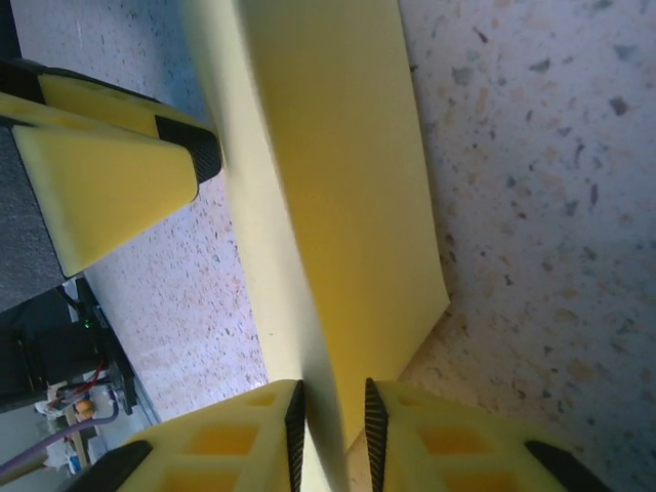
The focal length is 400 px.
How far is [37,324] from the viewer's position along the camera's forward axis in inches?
16.90

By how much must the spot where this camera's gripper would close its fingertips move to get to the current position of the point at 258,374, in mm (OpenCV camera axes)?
(-33, 21, 84)

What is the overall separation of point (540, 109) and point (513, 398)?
0.189 ft

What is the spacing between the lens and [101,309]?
47.3cm

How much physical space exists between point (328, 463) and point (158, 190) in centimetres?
8.0

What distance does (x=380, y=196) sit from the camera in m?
0.08

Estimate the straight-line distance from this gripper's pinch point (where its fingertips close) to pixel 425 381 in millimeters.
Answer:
25

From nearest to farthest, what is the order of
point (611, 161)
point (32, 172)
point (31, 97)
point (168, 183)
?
point (611, 161) < point (32, 172) < point (168, 183) < point (31, 97)

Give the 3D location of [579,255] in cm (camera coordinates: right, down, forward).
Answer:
(4.3, 0.1, 6.8)

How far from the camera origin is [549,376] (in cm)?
7.7

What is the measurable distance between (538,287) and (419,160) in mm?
35

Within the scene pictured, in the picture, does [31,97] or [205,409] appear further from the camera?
[31,97]

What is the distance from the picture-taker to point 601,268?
0.217 ft

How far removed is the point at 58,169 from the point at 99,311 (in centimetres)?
45.7

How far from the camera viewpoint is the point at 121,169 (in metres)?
0.10

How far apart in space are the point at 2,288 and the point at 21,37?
56.8 cm

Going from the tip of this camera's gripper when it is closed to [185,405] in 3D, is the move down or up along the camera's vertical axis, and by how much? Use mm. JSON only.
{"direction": "down", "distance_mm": 76}

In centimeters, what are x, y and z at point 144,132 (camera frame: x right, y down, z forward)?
(-6.3, -4.0, 13.6)

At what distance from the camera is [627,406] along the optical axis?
6.8 cm

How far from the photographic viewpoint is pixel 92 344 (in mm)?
452

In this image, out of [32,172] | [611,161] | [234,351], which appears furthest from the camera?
[234,351]

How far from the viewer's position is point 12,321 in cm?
40.8

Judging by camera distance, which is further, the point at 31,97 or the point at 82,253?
the point at 31,97

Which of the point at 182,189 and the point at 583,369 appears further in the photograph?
the point at 182,189

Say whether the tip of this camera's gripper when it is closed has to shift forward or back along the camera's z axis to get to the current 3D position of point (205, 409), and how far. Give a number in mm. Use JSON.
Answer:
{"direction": "back", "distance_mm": 19}

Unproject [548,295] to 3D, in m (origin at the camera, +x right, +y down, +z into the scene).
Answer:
(0.041, 0.008, 0.074)

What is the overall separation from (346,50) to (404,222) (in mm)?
35
